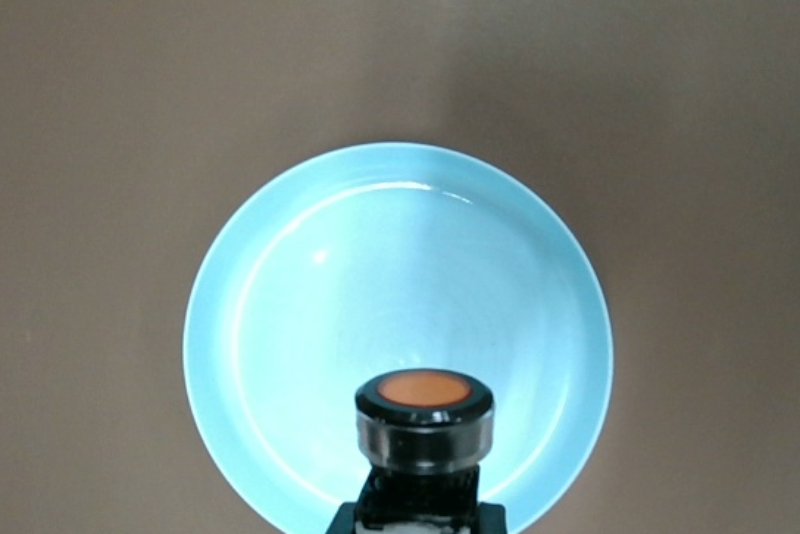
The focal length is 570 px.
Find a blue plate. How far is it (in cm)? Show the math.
Pixel: (386, 256)
Edge pixels: (185, 355), (607, 327)
Size in the image = sqrt((607 - 185)^2 + (355 - 327)^2) = 423 px
Physical size ≈ 18.4 cm
Distance from the camera = focal length * physical size / size in the image = 570 * 18.4 / 423 = 24.8 cm
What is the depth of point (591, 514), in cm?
27.3
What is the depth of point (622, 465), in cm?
26.9
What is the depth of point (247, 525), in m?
0.279
